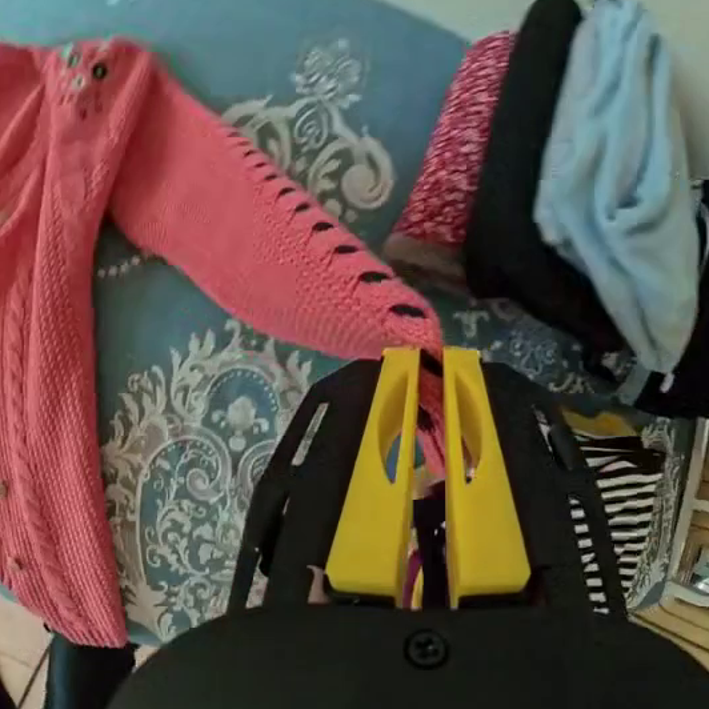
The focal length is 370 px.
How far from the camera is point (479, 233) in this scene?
26.9 centimetres

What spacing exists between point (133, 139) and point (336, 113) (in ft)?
0.705

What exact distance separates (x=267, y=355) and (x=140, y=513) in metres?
0.210

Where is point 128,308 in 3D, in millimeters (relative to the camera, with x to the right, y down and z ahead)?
(-222, -44, 332)

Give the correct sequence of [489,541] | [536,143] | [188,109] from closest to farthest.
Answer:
[489,541] → [536,143] → [188,109]

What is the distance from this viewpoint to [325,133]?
0.368 meters

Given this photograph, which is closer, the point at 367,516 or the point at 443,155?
the point at 367,516

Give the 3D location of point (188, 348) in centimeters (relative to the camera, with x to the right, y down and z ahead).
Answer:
(-16.0, -0.6, 34.4)

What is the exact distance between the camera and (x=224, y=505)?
35.0 centimetres

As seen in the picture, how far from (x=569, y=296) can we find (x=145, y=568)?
0.486m

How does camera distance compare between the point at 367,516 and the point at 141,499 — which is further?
the point at 141,499

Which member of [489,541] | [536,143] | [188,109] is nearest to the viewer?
[489,541]

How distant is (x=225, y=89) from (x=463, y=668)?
475 millimetres

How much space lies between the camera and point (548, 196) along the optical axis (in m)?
0.233

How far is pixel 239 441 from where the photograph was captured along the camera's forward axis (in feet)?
1.164

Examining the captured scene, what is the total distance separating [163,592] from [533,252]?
48.3 cm

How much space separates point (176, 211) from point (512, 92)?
0.305 m

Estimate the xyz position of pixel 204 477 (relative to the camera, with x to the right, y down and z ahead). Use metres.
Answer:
(-0.152, 0.119, 0.347)

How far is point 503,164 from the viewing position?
249mm

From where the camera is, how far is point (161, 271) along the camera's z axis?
33.7cm

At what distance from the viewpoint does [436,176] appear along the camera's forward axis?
315 mm

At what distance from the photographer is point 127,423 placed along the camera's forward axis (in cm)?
33.2

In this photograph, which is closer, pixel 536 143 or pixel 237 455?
pixel 536 143
